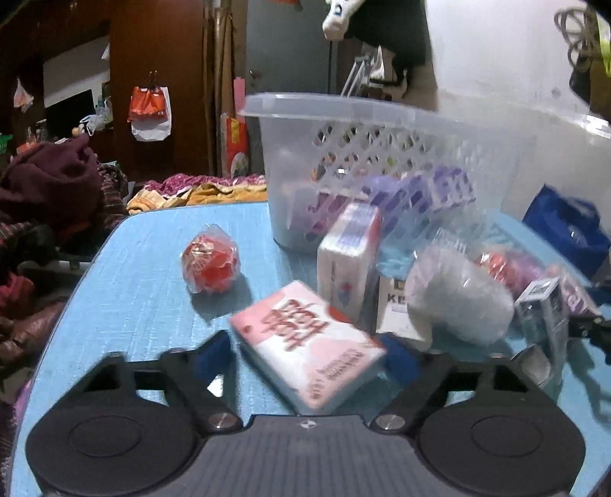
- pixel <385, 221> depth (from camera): 9.4 inches
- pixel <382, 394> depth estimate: 5.6 inches
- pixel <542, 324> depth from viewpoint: 4.9 inches
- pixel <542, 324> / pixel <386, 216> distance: 6.1 inches
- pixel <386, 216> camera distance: 9.3 inches
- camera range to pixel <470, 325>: 5.8 inches
